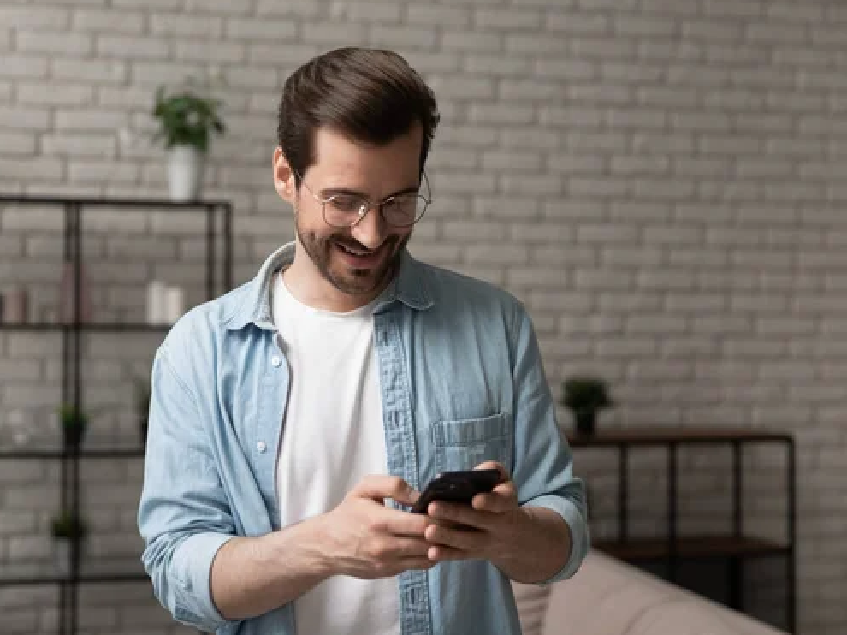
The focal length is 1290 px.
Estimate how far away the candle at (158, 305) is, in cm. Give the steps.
Edge pixels: (157, 280), (155, 325)
Actual size across the line of sight ≈ 15.2 cm
Apparent size = √((157 − 155)² + (325 − 280)²) = 45 px
Depth = focal length × actual size / apparent size = 1290 × 15.2 / 45 = 435.7 cm
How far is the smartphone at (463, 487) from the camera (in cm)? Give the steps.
Edge pixels: (417, 498), (504, 479)
Actual size across the line of sight ≈ 9.8 cm
Apparent size = √((504 − 417)² + (498 − 479)²) = 89 px
Depth = focal length × actual size / apparent size = 1290 × 9.8 / 89 = 142.0 cm
